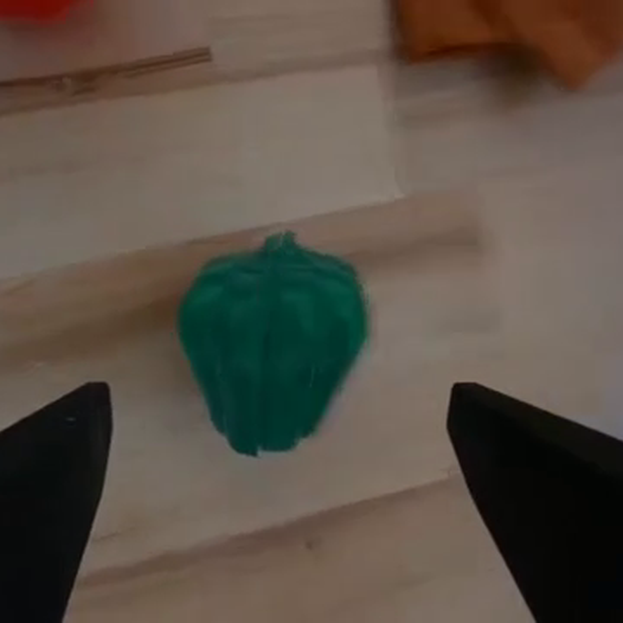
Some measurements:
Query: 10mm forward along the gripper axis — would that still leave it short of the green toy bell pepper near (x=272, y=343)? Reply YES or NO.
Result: YES
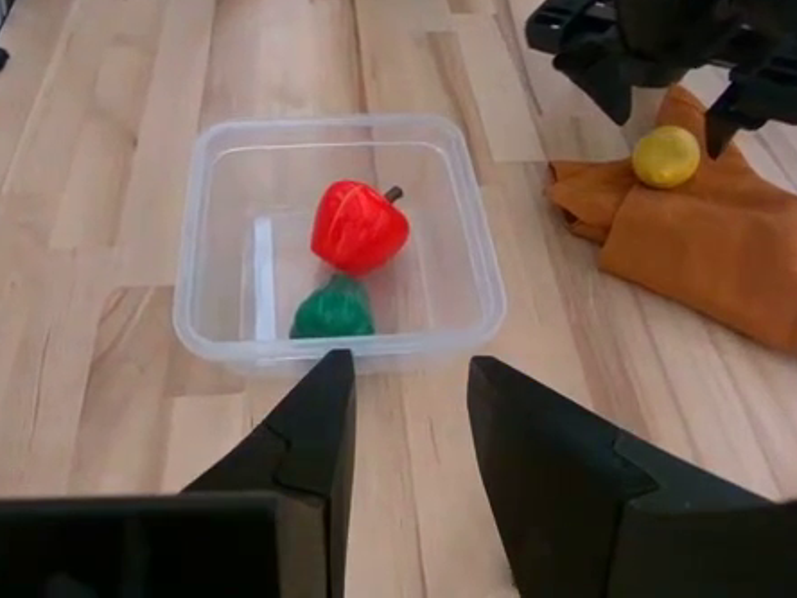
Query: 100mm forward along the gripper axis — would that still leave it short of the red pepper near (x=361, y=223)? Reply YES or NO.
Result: YES
